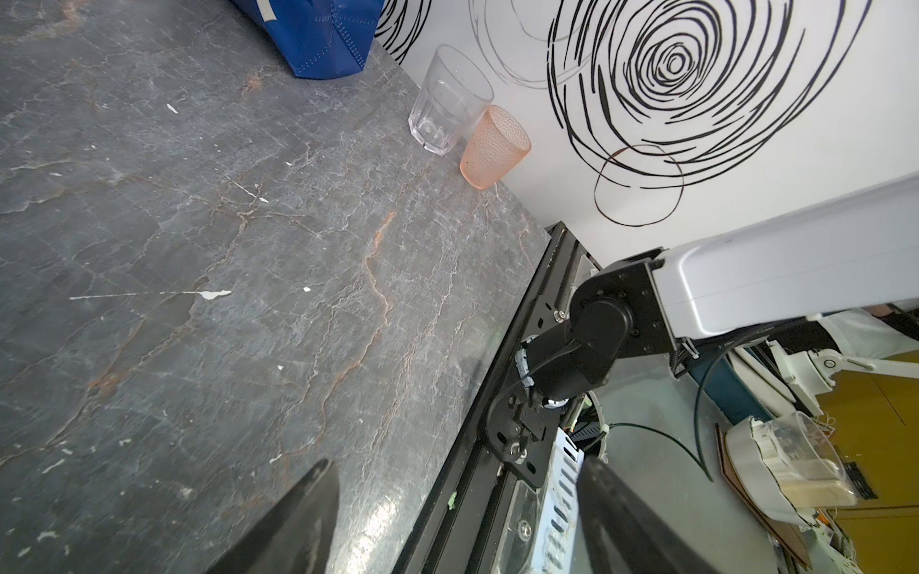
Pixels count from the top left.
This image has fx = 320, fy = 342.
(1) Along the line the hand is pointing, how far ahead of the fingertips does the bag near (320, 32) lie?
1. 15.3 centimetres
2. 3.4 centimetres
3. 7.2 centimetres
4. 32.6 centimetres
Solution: 4
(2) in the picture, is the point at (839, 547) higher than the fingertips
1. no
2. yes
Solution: 1
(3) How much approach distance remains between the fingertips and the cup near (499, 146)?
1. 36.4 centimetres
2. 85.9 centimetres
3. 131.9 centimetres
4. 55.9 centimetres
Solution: 1
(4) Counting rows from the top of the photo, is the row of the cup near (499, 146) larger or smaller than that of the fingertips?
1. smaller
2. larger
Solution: 1
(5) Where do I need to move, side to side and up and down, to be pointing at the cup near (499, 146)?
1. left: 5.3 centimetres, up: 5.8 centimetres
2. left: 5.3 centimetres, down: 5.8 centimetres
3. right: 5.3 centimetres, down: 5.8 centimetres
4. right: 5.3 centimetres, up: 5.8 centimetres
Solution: 4
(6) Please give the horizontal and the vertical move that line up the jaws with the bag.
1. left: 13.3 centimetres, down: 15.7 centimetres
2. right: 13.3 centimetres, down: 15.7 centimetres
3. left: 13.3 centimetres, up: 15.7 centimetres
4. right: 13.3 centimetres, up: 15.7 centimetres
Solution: 3
